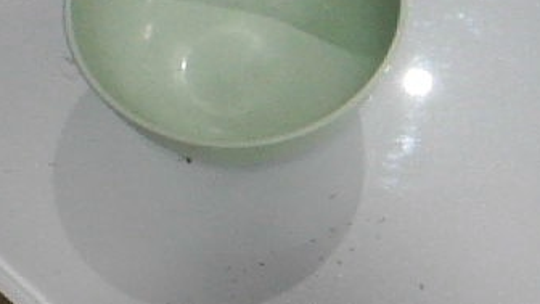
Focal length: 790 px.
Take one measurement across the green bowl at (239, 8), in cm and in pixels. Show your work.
Physical size ≈ 12.9 cm
Endpoints: (66, 8), (399, 8)
Size in the image = 399 - 66 = 333 px
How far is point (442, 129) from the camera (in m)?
0.358
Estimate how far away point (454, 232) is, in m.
0.338
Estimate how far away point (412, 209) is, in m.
0.343
